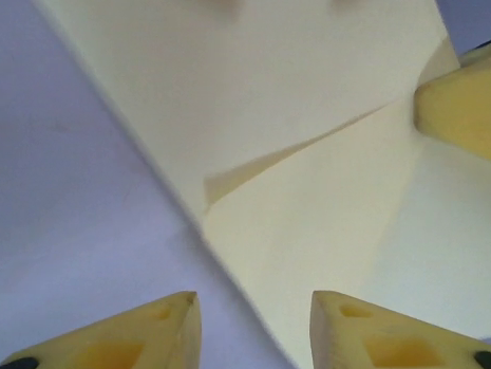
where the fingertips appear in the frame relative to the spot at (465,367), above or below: above
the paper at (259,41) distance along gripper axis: 6.5 cm
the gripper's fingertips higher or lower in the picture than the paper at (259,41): lower
